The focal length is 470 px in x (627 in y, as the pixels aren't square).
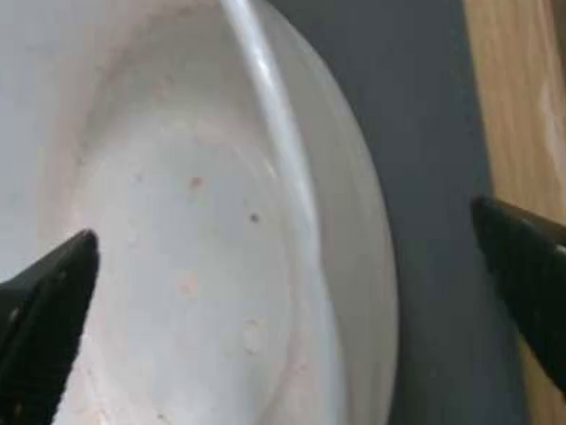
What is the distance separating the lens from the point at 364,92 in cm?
18.4

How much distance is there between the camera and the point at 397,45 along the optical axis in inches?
6.94

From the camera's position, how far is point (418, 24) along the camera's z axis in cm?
17.1

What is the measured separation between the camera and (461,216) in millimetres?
164

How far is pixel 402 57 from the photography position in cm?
17.5

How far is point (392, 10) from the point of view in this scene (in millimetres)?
177
